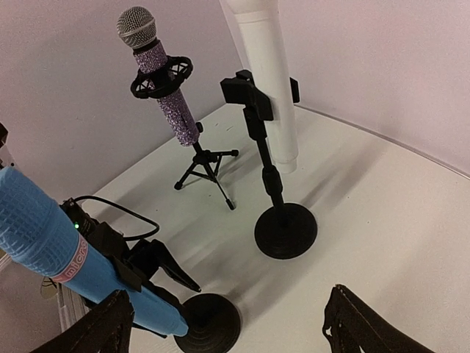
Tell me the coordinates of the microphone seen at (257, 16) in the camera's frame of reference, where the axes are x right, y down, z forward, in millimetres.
(21, -122, 166)
